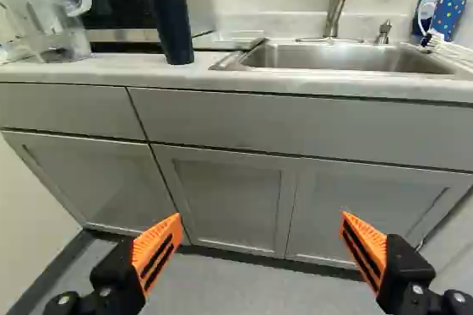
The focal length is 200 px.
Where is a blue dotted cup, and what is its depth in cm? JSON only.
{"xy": [449, 8], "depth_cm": 61.6}
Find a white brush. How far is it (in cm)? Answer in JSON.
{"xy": [436, 43], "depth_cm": 57.8}
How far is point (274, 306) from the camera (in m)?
0.799
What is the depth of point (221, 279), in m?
0.877
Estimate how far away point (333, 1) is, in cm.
69.7
